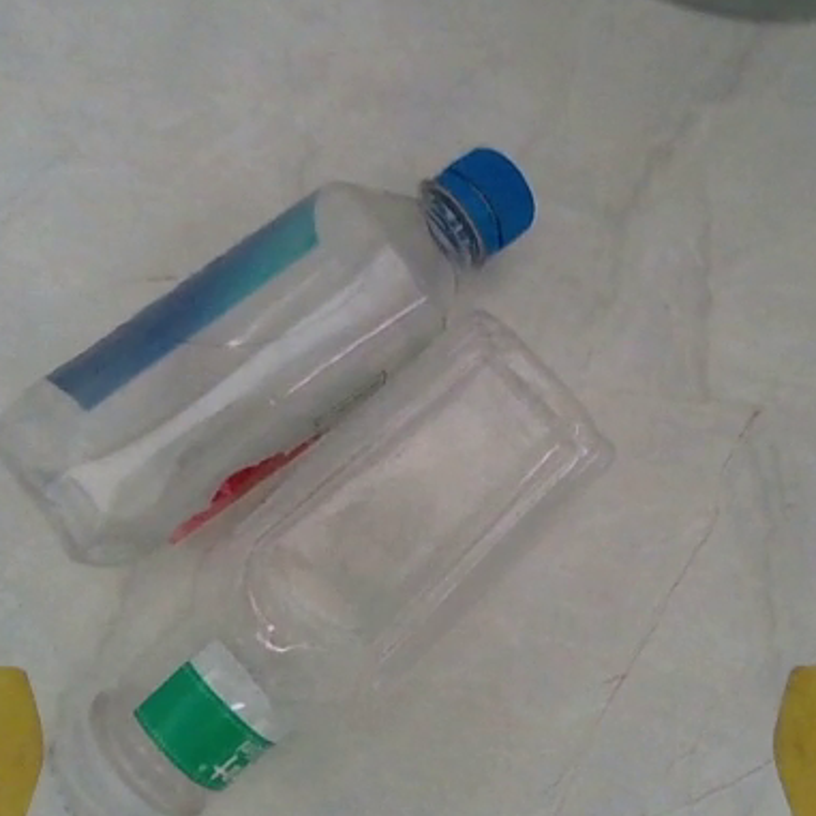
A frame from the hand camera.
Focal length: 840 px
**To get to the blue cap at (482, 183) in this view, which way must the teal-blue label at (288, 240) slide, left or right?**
right

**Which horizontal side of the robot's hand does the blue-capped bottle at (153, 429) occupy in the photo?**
left

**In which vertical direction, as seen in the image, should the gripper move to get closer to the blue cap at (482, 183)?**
up

